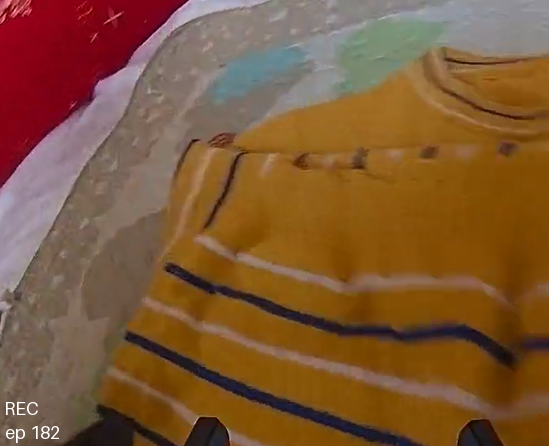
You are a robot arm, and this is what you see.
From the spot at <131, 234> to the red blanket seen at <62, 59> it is 38.2 centimetres.
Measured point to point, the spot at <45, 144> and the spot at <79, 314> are 38.3 centimetres apart.
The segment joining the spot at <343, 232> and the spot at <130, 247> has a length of 19.4 centimetres.
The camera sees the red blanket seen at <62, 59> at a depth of 62.2 centimetres.
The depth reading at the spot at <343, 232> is 23.4 centimetres.
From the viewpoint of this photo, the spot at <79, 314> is 35.6 centimetres away.
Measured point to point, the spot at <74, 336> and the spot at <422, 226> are 26.2 centimetres apart.
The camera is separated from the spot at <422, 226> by 21.0 centimetres.
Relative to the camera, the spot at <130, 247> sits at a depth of 36.8 centimetres.
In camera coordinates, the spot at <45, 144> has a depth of 64.8 centimetres.
